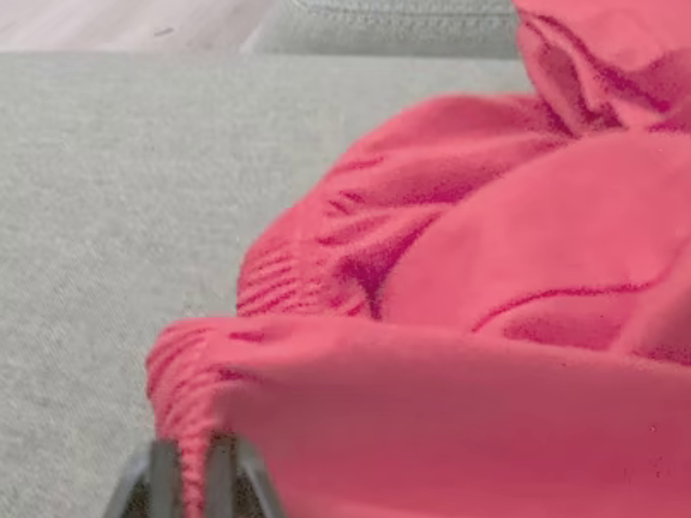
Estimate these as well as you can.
The distance from the camera to the spot at pixel (81, 328) is 7.7 inches.
The range from the camera to the spot at pixel (549, 57) is 8.8 inches.
The distance from the camera to the spot at pixel (120, 397) is 6.9 inches.
